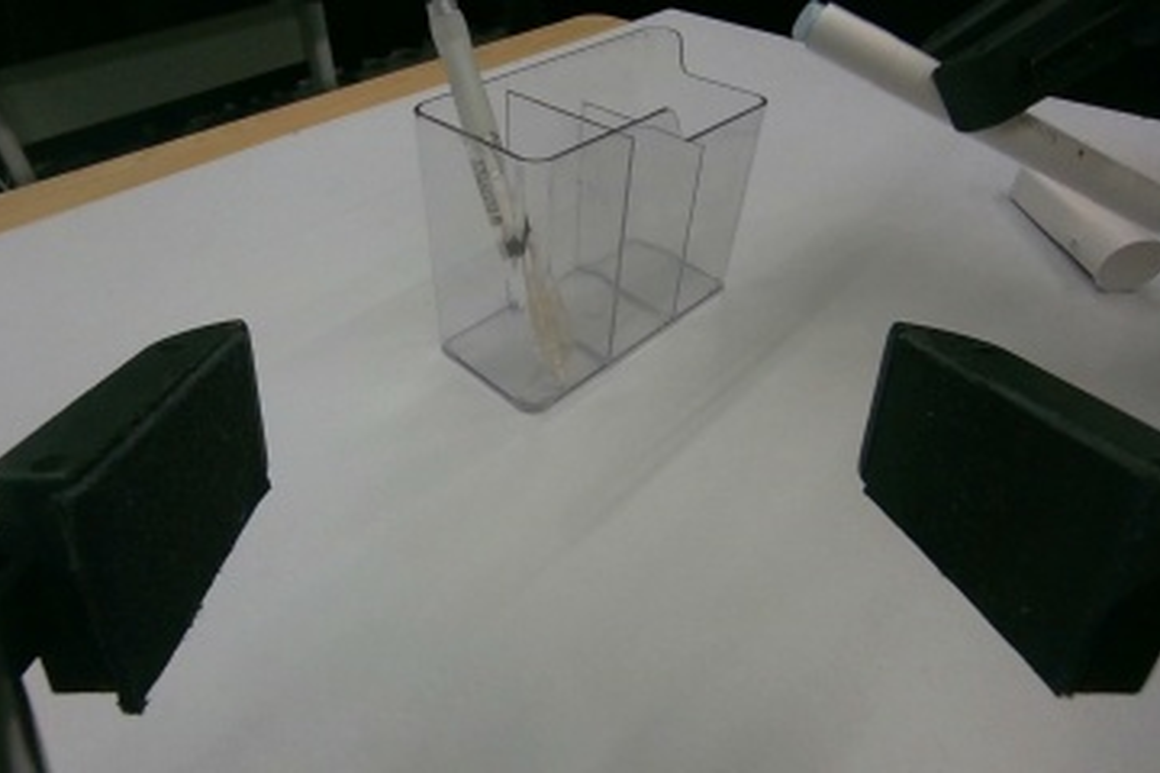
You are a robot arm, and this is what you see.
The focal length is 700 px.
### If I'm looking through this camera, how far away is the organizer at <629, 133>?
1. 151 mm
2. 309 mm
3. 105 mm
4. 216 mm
4

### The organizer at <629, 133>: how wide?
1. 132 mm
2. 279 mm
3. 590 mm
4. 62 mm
1

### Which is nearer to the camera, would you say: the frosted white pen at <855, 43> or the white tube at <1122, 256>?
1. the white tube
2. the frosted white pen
2

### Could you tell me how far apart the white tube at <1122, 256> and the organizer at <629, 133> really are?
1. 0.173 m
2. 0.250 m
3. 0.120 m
2

